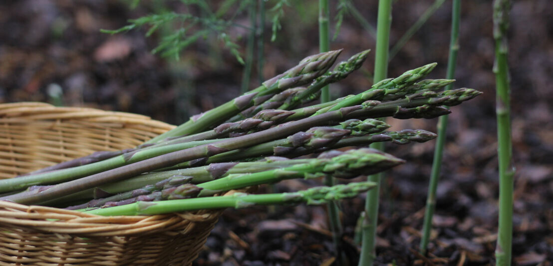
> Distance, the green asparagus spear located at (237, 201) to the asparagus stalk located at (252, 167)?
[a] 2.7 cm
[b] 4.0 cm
a
